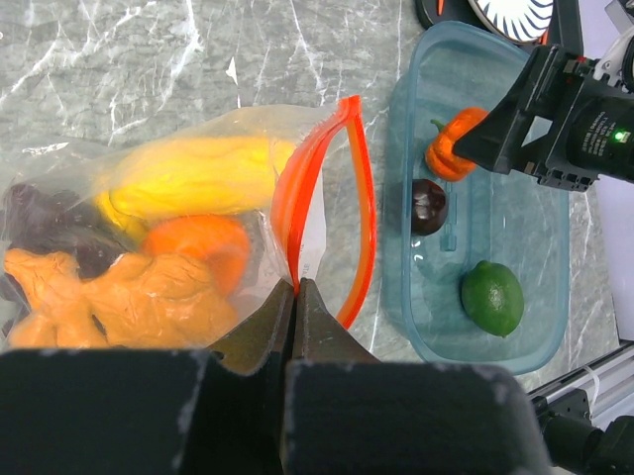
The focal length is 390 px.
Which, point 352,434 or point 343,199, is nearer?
point 352,434

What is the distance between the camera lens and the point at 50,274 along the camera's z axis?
0.708 ft

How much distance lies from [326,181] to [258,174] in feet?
0.55

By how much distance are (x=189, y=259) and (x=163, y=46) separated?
219 millimetres

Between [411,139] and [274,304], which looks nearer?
[274,304]

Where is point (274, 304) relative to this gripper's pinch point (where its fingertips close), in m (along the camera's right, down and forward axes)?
(-0.006, 0.001, -0.037)

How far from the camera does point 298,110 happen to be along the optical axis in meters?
0.40

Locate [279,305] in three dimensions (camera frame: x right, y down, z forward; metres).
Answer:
(-0.010, 0.019, 0.111)

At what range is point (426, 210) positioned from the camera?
38.8 centimetres

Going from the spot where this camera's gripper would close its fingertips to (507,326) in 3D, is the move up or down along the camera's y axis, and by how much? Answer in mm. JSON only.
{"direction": "down", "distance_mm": 80}

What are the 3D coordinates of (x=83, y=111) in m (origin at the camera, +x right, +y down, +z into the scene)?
(-0.186, -0.103, 0.307)

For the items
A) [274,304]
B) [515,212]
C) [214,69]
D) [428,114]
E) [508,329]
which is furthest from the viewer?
[515,212]

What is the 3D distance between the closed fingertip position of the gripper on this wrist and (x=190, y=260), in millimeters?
111

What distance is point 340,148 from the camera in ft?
1.36

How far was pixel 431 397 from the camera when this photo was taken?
0.102 feet

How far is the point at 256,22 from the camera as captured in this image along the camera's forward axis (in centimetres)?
38.1

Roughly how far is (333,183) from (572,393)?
0.48 meters

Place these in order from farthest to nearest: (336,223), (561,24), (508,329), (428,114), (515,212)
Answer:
(561,24)
(515,212)
(428,114)
(508,329)
(336,223)

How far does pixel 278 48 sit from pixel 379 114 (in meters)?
0.13

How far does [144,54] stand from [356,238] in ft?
0.86

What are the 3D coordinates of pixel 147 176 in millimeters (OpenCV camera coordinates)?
(-109, -41, 249)

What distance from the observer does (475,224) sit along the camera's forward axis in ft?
1.64

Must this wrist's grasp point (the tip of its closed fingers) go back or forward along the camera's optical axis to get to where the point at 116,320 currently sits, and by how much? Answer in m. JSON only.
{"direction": "forward", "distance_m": 0.073}

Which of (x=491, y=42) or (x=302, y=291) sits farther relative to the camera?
(x=491, y=42)

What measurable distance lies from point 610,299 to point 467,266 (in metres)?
0.34

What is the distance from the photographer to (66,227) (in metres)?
0.27

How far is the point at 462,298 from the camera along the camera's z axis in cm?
46.6
